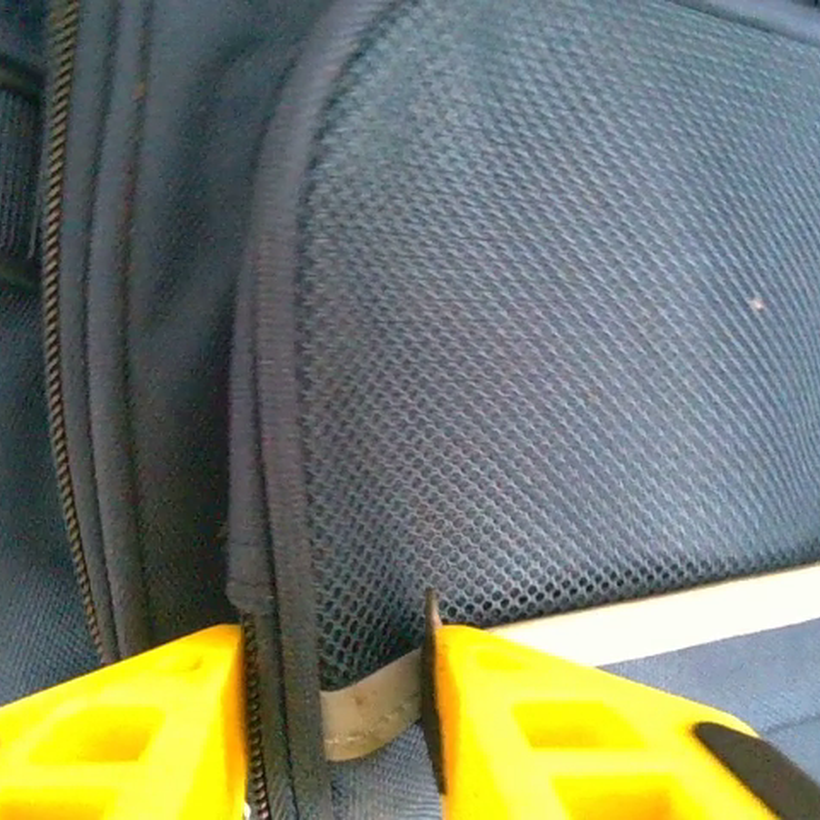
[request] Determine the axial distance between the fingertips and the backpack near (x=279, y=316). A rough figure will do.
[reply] Roughly 0.02 metres.
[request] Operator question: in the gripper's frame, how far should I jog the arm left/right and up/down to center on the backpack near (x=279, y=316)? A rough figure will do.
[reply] Left by 0.01 metres / up by 0.04 metres.
